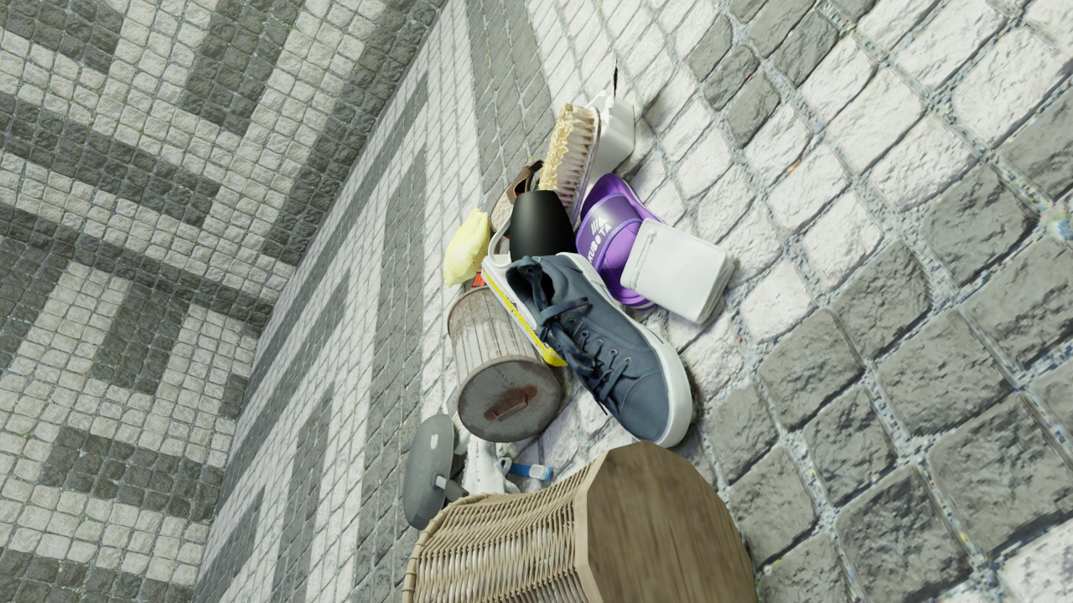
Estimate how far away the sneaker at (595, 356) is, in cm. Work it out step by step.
Edge pixels: (511, 261), (684, 436)
Real size across the view ~ 25.9 cm
Size in the image = sqrt((684 - 511)**2 + (436 - 261)**2) = 246 px
Focal length ~ 770 px
Depth = focal length * real size / size in the image = 770 * 25.9 / 246 = 81.1 cm
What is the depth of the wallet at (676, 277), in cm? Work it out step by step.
Edge pixels: (631, 248), (723, 291)
Real size across the view ~ 10.7 cm
Size in the image = sqrt((723 - 631)**2 + (291 - 248)**2) = 102 px
Depth = focal length * real size / size in the image = 770 * 10.7 / 102 = 80.8 cm
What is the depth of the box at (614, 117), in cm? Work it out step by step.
Edge pixels: (615, 65), (616, 168)
Real size across the view ~ 14.4 cm
Size in the image = sqrt((616 - 615)**2 + (168 - 65)**2) = 103 px
Depth = focal length * real size / size in the image = 770 * 14.4 / 103 = 107.7 cm
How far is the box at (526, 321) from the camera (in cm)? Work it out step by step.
Edge pixels: (485, 257), (555, 367)
Real size across the view ~ 17.0 cm
Size in the image = sqrt((555 - 485)**2 + (367 - 257)**2) = 130 px
Depth = focal length * real size / size in the image = 770 * 17.0 / 130 = 100.7 cm
